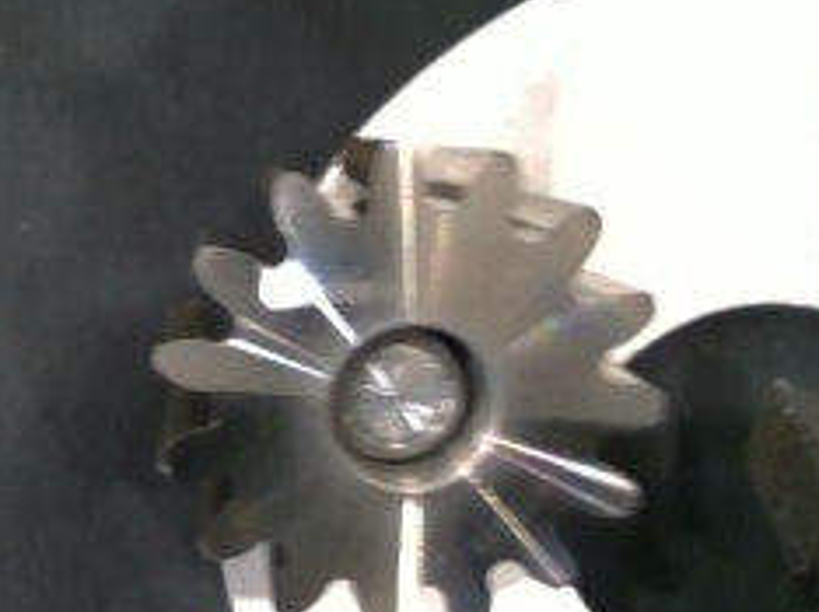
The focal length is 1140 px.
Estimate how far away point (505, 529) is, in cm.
11.1
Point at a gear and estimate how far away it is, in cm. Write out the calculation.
Pixel: (411, 386)
Edges: (382, 146), (429, 580)
Apparent size = sqrt((429 - 382)^2 + (580 - 146)^2) = 437 px
Real size: about 4.2 cm
Distance from the camera = focal length * real size / apparent size = 1140 * 4.2 / 437 = 11.0 cm
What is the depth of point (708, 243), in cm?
14.2
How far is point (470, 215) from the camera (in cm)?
10.6
